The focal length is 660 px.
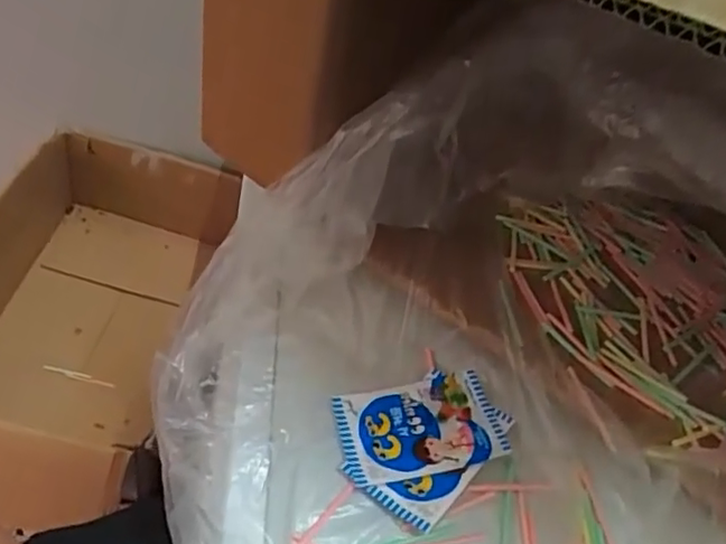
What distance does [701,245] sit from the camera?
22.07 inches

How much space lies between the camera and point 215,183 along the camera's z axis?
0.92 meters

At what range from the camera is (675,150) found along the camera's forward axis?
391 millimetres

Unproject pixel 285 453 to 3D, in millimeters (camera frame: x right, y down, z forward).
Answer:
(-46, 109, 394)

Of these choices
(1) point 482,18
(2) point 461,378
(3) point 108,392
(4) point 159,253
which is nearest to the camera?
(1) point 482,18

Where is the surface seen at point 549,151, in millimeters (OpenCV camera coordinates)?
(140, -91, 497)

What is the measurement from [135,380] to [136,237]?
0.824 ft

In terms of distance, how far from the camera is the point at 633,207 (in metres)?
0.57

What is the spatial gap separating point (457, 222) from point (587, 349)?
0.14m

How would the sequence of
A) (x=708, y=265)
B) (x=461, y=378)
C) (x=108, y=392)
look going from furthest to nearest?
1. (x=108, y=392)
2. (x=708, y=265)
3. (x=461, y=378)

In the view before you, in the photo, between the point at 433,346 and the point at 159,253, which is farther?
the point at 159,253

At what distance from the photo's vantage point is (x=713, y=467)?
0.40m

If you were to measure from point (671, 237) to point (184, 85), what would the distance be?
21.72 inches

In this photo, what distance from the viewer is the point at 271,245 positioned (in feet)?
1.52

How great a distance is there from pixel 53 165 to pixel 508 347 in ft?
2.21

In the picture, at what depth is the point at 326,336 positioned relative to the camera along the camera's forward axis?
0.48 meters

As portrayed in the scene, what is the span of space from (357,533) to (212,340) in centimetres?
16.4

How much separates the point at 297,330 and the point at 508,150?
0.21 m

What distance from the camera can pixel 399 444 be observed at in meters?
0.42

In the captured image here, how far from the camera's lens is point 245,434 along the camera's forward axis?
400 mm

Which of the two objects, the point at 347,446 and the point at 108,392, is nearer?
the point at 347,446

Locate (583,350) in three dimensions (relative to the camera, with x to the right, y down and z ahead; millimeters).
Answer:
(153, 55, 460)

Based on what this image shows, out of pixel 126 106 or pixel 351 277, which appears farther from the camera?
pixel 126 106
